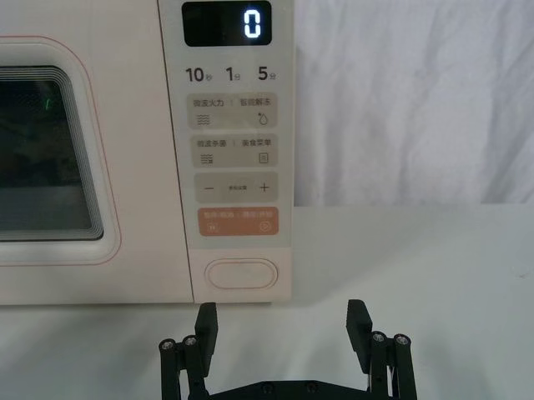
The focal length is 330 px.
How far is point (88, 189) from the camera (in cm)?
23.8
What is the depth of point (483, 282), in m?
0.317
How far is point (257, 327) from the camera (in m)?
0.265
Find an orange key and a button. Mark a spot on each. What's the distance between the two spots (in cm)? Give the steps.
Orange key: at (238, 223), depth ~ 24.4 cm
Button: at (240, 273), depth ~ 26.2 cm
Gap across the image ~ 4.1 cm
Depth gap = 26.2 - 24.4 = 1.8 cm
Total distance = sqrt(gap across the image**2 + depth gap**2) = sqrt(4.1**2 + 1.8**2) = 4.5 cm
